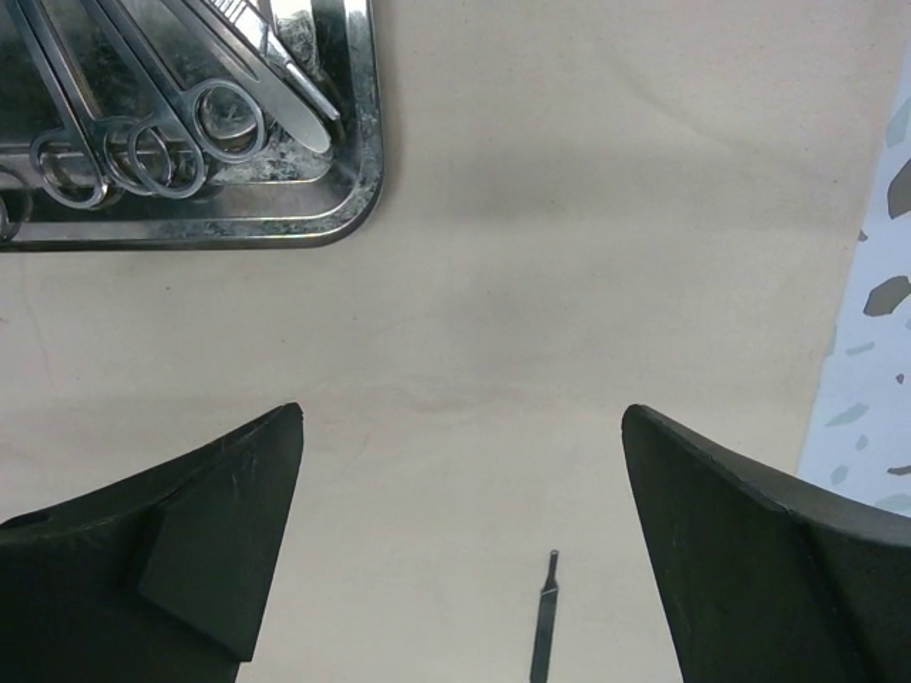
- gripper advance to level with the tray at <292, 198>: 9.9 centimetres.
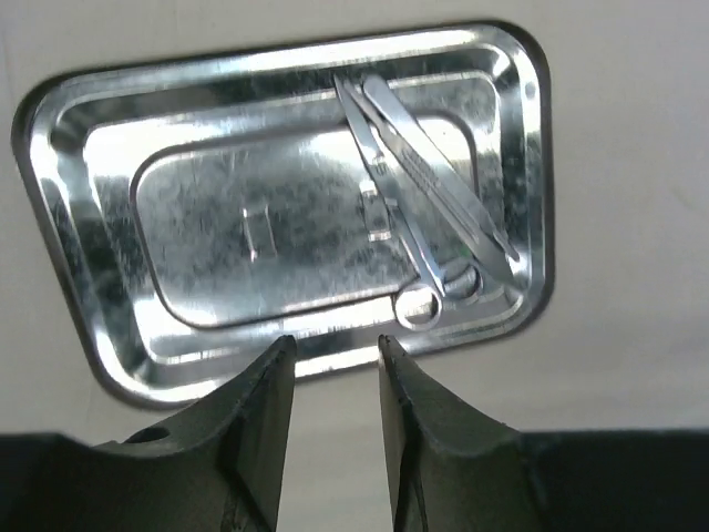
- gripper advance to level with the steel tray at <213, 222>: 7.9 centimetres.
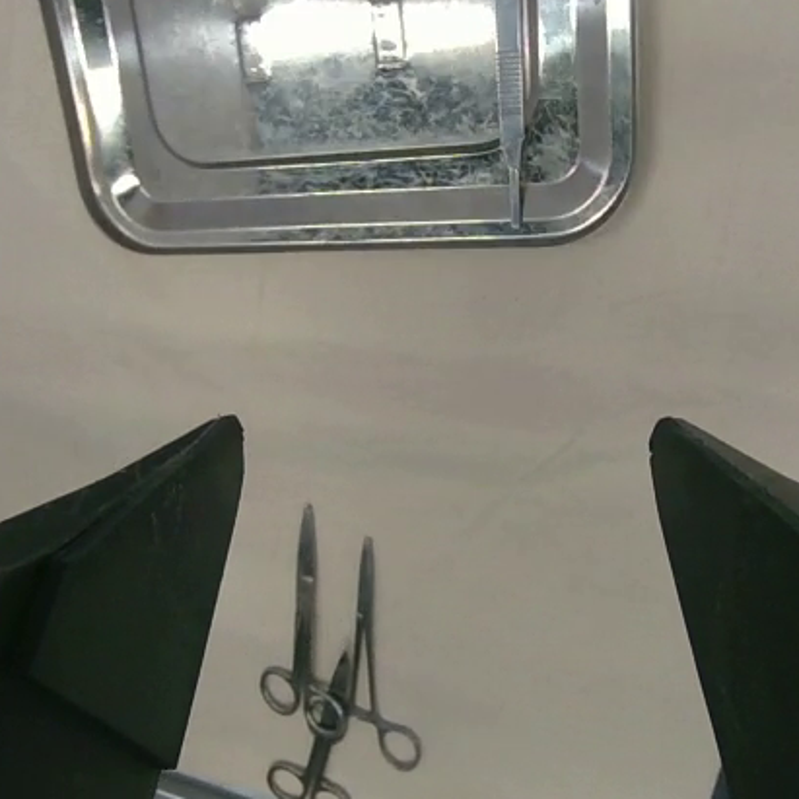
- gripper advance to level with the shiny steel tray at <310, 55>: 20.2 centimetres.
